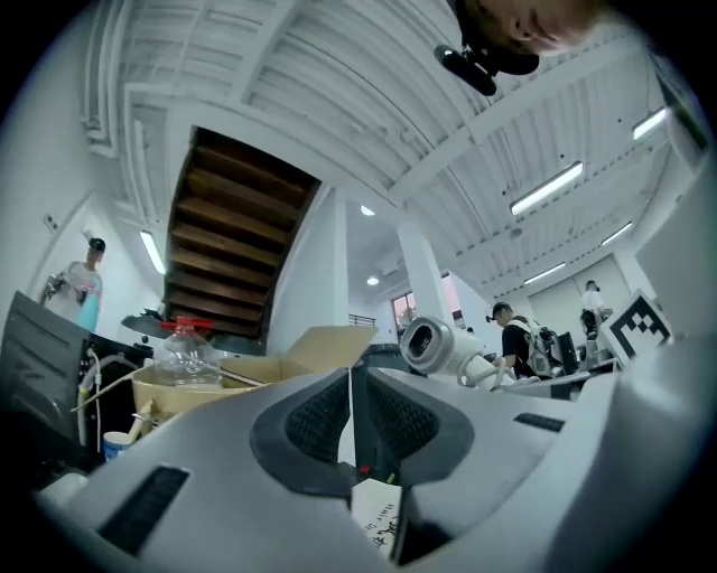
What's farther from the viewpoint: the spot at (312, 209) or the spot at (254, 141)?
the spot at (312, 209)

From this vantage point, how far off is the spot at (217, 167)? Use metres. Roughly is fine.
1.1 meters

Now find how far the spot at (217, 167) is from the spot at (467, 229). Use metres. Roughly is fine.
3.2 meters

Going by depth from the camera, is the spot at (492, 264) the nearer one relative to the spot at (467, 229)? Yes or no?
no

